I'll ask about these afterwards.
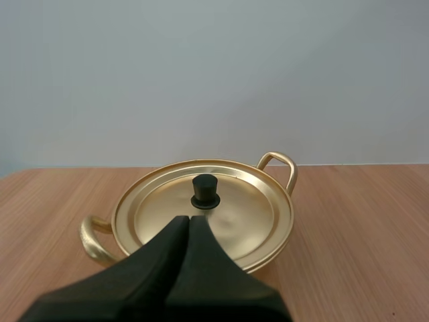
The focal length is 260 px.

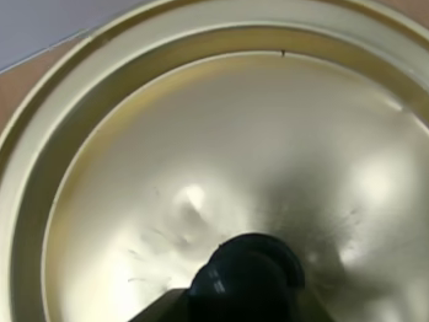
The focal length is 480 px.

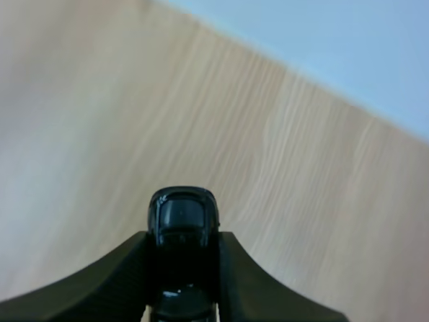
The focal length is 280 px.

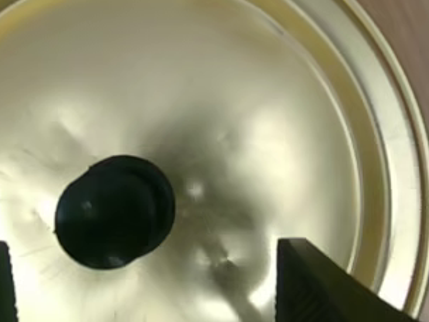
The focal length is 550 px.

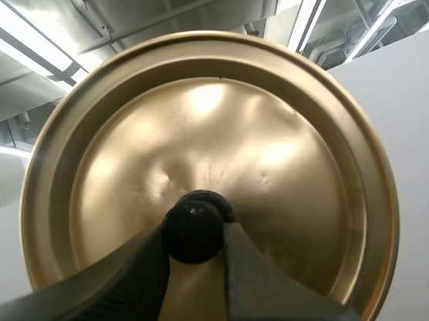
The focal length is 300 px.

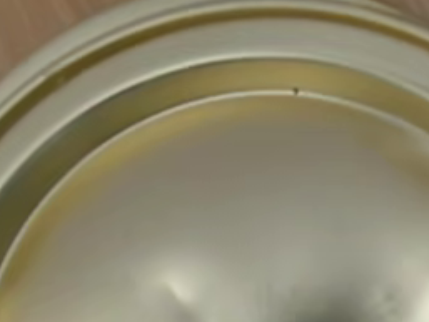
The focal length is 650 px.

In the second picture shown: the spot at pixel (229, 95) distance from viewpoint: 161 mm
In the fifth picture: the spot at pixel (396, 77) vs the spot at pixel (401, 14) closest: the spot at pixel (396, 77)
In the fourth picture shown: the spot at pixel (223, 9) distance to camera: 150 mm
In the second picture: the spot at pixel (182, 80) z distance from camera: 166 mm
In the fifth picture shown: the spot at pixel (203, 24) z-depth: 2313 mm
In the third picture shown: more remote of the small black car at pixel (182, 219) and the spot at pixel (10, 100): the spot at pixel (10, 100)
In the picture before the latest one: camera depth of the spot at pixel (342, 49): 4128 mm
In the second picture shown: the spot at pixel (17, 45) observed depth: 293 mm
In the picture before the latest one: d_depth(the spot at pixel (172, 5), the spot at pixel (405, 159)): 1601 mm
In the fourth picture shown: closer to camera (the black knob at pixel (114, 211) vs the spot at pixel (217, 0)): the black knob at pixel (114, 211)
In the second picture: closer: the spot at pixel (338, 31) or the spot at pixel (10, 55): the spot at pixel (338, 31)
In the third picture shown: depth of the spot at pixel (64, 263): 178 mm
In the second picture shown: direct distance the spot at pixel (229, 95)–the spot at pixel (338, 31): 41 mm
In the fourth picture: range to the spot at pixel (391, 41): 215 mm
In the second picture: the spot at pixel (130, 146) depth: 167 mm
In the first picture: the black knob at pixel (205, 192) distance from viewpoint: 232 mm
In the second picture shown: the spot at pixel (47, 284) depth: 168 mm
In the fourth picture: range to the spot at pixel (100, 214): 123 mm
